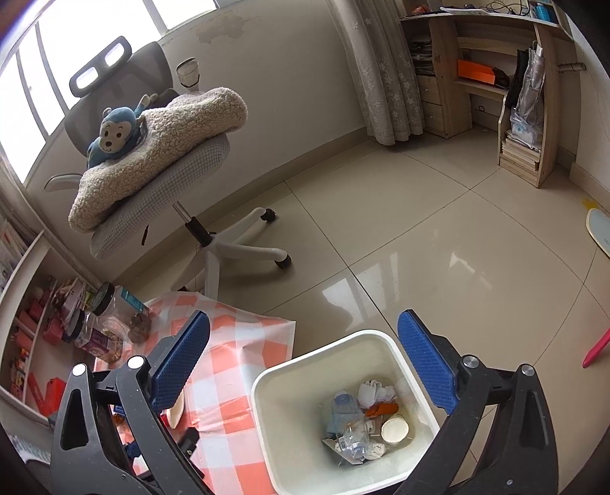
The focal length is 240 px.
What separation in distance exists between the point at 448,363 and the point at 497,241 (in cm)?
75.7

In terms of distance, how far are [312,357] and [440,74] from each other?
4.313 feet

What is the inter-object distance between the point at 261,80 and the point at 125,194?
906 mm

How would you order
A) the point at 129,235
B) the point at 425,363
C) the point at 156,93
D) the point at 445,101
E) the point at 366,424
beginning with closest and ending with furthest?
the point at 425,363 → the point at 366,424 → the point at 129,235 → the point at 156,93 → the point at 445,101

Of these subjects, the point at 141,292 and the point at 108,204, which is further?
the point at 141,292

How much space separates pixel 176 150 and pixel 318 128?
957mm

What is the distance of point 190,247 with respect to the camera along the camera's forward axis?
3.996 ft

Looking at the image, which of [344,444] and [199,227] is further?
[199,227]

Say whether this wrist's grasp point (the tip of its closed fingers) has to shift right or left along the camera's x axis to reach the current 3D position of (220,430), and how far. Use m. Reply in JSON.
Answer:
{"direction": "left", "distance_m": 0.135}

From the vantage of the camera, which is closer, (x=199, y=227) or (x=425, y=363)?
(x=425, y=363)

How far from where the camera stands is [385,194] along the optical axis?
0.912 m

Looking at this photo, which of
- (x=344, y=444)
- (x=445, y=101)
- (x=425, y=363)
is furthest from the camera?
(x=445, y=101)

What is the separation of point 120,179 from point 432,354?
23.30 inches

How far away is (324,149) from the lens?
1270 mm

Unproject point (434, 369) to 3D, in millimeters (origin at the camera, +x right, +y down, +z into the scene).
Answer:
(50, 46, 72)

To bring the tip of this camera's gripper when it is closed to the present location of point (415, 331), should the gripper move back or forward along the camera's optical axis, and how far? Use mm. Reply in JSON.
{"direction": "back", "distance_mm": 36}

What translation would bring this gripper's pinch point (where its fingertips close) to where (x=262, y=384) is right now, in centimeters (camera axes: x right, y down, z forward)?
(-6.7, 17.1, 18.5)

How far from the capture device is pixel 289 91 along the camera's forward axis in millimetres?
1019

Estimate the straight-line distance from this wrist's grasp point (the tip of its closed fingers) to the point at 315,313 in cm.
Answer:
56.3

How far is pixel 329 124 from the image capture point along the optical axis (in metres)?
1.195

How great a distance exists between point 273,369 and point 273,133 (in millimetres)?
1147

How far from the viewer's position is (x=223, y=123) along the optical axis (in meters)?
0.463

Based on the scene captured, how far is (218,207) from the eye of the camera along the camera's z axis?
50.08 inches

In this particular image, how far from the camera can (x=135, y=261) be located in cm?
123.1

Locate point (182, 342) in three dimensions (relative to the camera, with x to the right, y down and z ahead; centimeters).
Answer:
(-5.2, 4.0, 8.5)

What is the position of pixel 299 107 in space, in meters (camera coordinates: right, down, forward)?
(-0.032, -0.749, 1.089)

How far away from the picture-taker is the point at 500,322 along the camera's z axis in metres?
0.425
